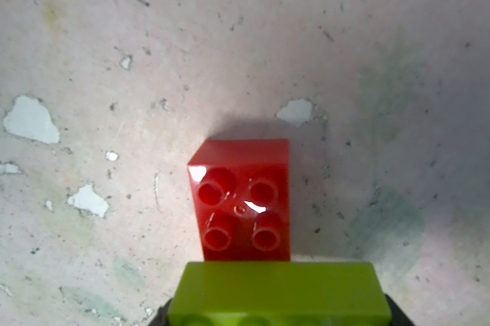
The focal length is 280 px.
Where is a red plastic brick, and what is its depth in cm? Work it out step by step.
Pixel: (247, 232)
Edge pixels: (193, 201), (288, 199)
Apparent size = √((288 − 193)² + (201 − 199)²) = 95 px
Real size ≈ 2.8 cm
Distance from the camera = focal length × real size / apparent size = 280 × 2.8 / 95 = 8.3 cm
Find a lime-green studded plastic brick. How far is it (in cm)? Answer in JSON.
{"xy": [272, 322], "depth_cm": 7.1}
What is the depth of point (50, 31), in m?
0.09
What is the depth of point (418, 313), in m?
0.13
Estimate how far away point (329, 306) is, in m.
0.07
